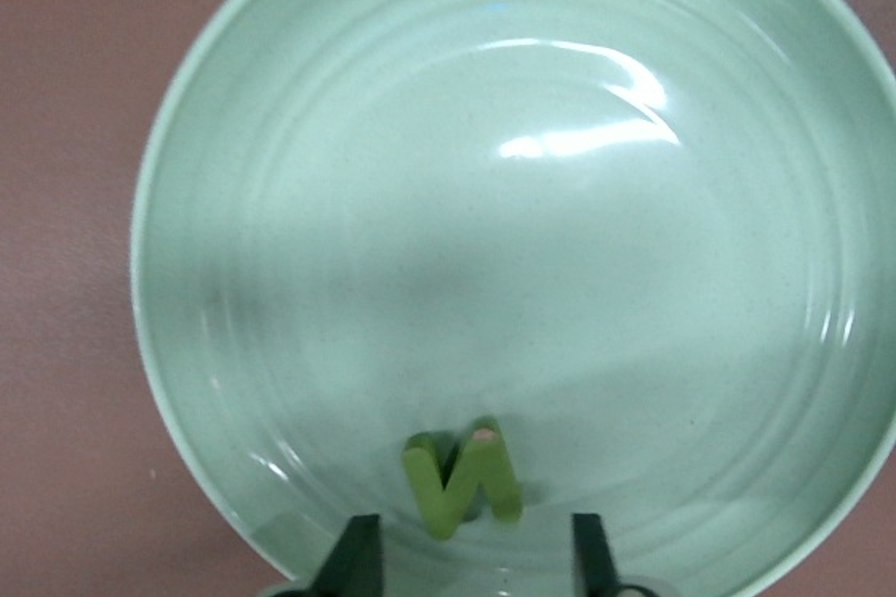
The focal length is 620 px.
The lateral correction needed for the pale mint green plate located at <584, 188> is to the right.
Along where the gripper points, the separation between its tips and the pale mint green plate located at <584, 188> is 15 millimetres.
